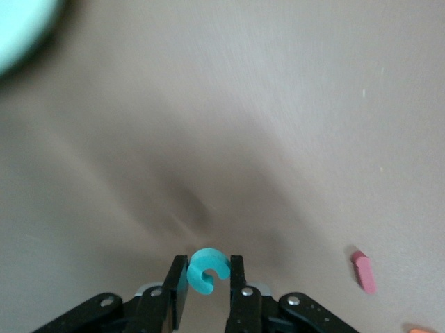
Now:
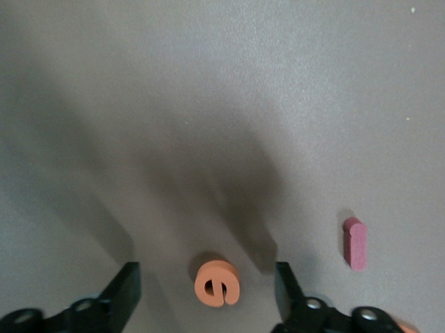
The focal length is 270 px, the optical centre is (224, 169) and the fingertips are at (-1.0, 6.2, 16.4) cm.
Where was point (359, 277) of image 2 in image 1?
[373, 298]
